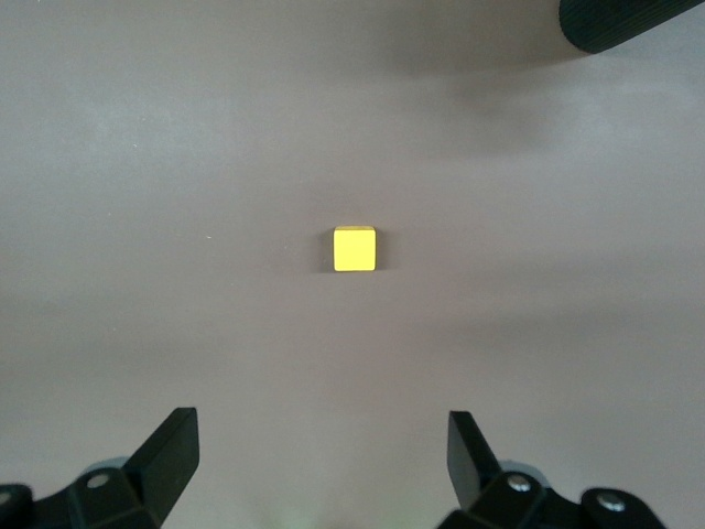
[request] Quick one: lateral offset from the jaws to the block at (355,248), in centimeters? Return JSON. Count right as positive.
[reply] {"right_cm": 1.4}
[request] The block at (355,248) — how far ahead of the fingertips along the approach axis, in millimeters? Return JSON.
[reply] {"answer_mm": 359}
